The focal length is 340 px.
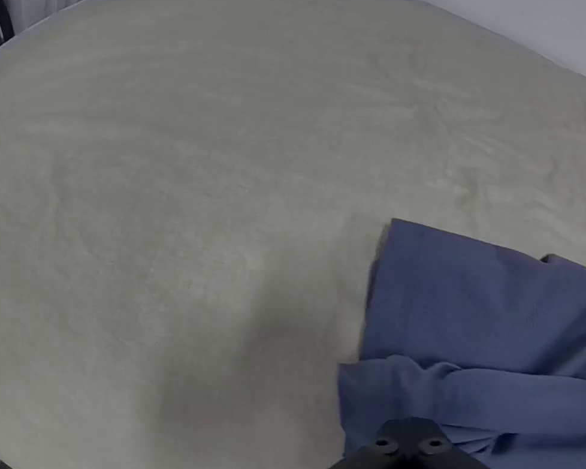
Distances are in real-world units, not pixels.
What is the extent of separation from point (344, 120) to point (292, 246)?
0.480ft

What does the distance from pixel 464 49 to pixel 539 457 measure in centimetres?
63.8

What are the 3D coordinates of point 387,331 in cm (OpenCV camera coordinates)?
(4.9, 5.1, 17.1)

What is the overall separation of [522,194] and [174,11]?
572 millimetres

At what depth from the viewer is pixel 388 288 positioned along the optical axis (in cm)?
18.4

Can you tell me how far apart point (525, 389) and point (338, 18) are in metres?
0.57

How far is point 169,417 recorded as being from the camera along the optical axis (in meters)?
0.14

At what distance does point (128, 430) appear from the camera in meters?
0.13

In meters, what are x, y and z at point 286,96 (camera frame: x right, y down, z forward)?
(-0.012, -0.127, 0.308)

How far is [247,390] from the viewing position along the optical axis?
0.488 feet

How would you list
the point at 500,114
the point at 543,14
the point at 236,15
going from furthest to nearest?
1. the point at 543,14
2. the point at 236,15
3. the point at 500,114

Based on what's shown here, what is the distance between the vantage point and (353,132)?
0.919 ft

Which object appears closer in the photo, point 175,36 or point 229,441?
point 229,441

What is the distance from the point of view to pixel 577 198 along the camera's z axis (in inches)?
10.54

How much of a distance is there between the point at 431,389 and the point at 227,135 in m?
0.23

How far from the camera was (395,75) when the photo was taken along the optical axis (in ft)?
1.20

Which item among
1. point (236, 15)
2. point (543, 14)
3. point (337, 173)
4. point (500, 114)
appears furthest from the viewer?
point (543, 14)

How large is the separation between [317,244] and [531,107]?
42.4 centimetres

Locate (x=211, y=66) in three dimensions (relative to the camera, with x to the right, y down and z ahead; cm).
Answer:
(-9.6, -17.5, 34.0)

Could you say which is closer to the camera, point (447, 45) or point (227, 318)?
point (227, 318)

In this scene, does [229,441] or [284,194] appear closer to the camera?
[229,441]

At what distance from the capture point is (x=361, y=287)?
0.610 feet

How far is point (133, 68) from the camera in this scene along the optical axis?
1.107 ft
